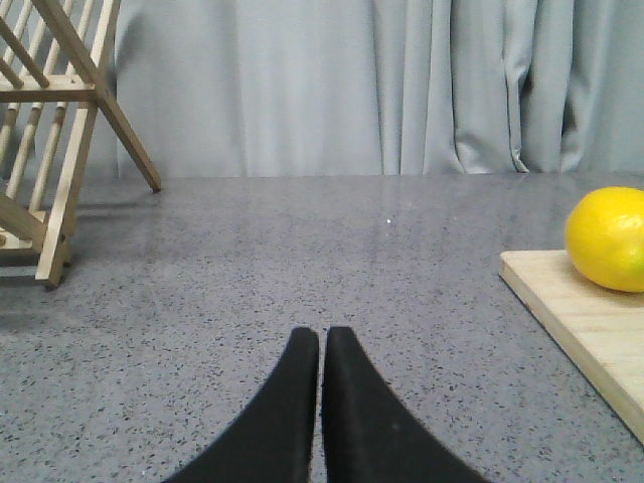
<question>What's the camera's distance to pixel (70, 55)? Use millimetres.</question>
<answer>408</answer>
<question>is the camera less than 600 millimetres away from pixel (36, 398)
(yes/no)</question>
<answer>Yes</answer>
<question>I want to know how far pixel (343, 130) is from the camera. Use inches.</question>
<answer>27.1</answer>
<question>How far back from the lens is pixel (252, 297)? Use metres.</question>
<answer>0.366</answer>
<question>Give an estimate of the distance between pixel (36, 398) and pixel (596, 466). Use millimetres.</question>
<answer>272</answer>
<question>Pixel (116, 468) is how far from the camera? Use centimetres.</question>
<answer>21.9</answer>
